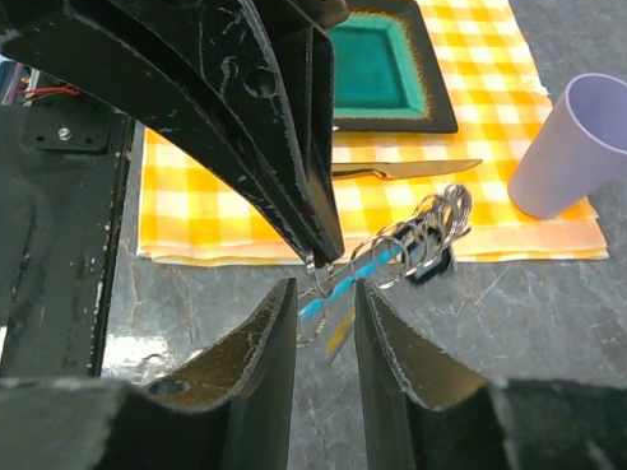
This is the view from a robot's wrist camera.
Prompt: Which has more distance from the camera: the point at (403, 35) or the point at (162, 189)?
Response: point at (403, 35)

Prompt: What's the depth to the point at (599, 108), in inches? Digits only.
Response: 17.0

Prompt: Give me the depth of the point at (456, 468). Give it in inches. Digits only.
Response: 2.0

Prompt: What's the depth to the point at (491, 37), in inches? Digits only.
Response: 24.2

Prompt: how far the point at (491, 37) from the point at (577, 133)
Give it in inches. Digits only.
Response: 11.2

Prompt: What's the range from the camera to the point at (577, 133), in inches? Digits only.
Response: 15.1

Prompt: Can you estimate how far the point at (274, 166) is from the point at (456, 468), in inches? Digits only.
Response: 4.2

